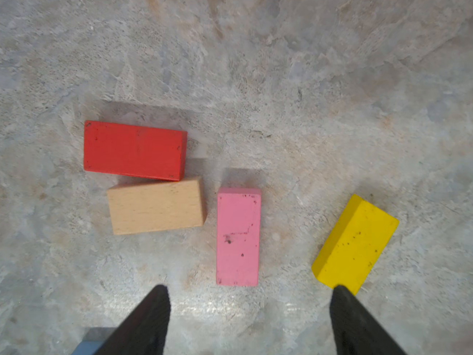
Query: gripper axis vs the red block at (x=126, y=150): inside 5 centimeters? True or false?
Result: False.
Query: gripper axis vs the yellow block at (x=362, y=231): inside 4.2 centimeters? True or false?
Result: False.
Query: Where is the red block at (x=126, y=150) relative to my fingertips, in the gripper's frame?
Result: Left by 8.1 centimeters, up by 2.4 centimeters, forward by 7.7 centimeters.
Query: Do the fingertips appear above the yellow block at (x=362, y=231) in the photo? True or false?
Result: False.
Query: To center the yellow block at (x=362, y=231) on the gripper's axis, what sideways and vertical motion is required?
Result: Right by 7.3 centimeters, down by 2.6 centimeters.
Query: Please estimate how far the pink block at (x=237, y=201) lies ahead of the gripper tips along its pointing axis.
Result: 6.9 centimeters.
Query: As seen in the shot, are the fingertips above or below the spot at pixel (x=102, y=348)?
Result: Above.
